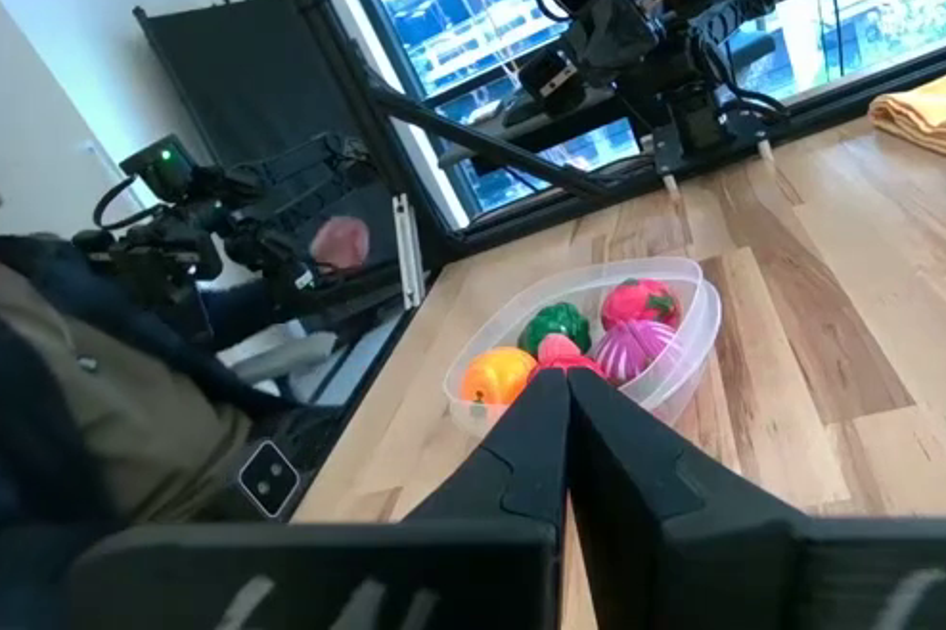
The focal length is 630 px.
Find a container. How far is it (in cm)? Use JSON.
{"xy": [663, 387], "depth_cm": 33.4}
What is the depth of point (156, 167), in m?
0.735
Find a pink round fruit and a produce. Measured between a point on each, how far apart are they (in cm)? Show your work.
Pink round fruit: at (642, 301), depth ≈ 40.4 cm
Produce: at (496, 372), depth ≈ 39.0 cm
Offset across the image ≈ 10.3 cm
Depth offset = 40.4 − 39.0 = 1.4 cm
Straight-line distance = √(offset across the image² + depth offset²) = √(10.3² + 1.4²) = 10.4 cm
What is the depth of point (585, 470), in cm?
8.8
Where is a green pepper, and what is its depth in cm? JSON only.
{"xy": [562, 320], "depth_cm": 41.6}
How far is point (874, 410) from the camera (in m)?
0.307
